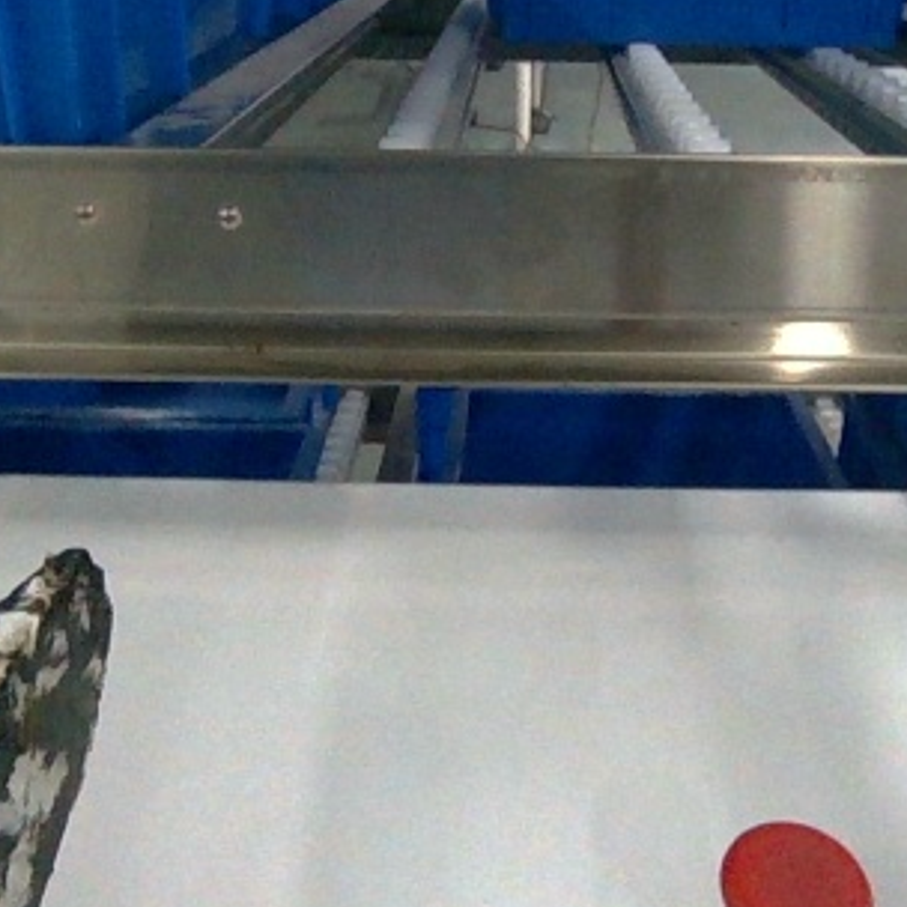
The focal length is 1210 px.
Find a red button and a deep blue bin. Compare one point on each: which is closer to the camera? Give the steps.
Red button: pixel (798, 896), depth ≈ 30.6 cm
Deep blue bin: pixel (684, 428), depth ≈ 119.6 cm
Compare the depths: 30.6 < 119.6
Closer: red button
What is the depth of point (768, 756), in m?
0.433
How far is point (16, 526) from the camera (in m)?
0.538
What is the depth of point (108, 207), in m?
0.468
